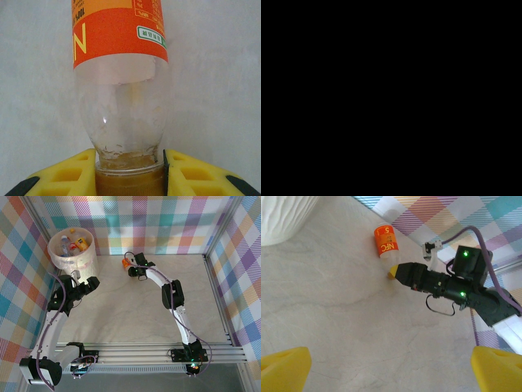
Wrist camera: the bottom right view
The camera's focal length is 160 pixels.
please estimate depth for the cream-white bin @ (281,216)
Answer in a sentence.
Its depth is about 0.227 m.

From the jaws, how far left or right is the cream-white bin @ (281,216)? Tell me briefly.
Maybe 0.154 m left.

